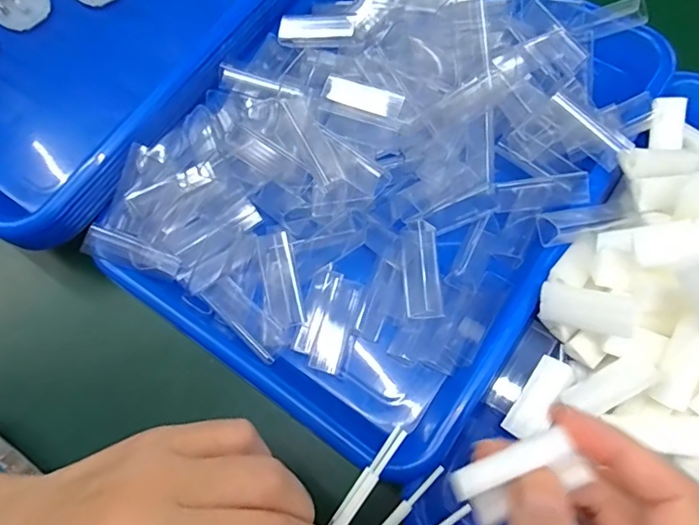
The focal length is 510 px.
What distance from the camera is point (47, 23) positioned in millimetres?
382

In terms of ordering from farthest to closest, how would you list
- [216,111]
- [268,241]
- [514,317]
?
[216,111]
[268,241]
[514,317]

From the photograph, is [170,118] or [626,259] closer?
[626,259]

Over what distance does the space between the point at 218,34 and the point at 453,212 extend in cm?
19.1

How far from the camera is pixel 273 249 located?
0.312m

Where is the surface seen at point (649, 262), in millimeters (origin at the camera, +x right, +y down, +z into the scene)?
(143, 0, 238)

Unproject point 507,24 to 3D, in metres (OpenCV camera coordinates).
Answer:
(0.105, -0.159, 0.334)

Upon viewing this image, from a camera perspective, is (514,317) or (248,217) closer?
(514,317)

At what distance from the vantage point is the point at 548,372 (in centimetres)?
27.1

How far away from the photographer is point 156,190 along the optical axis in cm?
30.8

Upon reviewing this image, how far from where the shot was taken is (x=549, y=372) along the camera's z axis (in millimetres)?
271

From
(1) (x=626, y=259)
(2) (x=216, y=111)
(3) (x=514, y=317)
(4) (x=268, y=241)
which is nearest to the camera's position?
(1) (x=626, y=259)

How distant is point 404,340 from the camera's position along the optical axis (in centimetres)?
30.4

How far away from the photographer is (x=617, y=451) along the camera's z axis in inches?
6.95

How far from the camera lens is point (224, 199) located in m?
0.320

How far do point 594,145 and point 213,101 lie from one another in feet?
0.814

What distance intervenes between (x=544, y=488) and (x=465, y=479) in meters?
0.029

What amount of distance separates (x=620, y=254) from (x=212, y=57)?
0.275 meters

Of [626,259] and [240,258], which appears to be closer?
[626,259]

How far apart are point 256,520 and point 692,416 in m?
0.207

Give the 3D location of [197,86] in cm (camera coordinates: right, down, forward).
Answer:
(-10.0, -11.6, 33.8)

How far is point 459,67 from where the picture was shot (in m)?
0.322

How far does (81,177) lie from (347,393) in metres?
0.203
